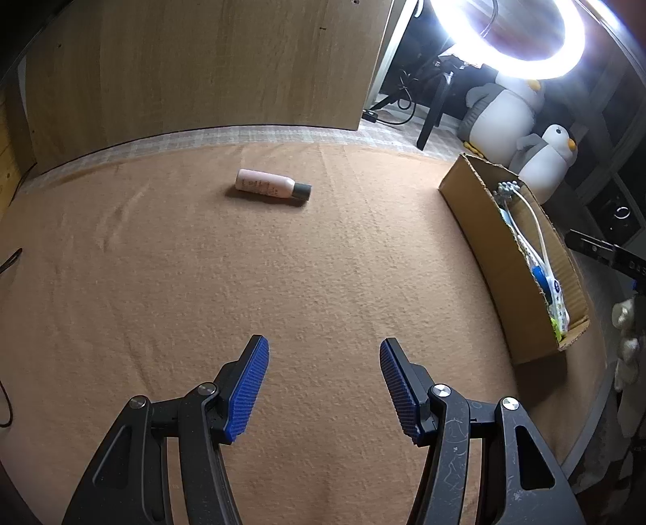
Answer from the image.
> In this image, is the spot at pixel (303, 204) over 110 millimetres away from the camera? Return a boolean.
true
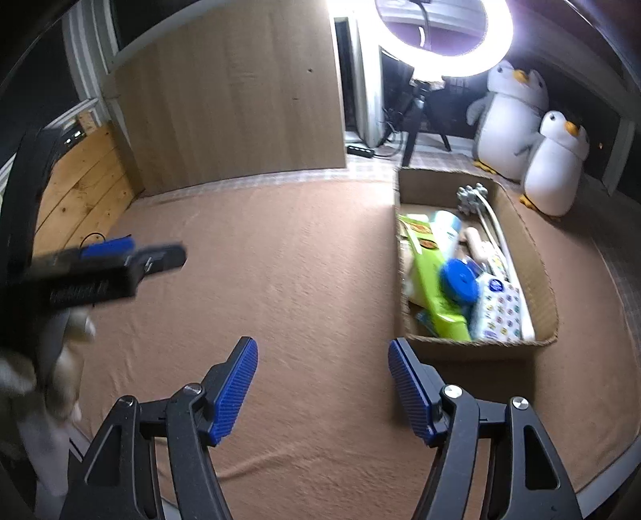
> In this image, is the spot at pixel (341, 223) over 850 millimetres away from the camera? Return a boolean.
false
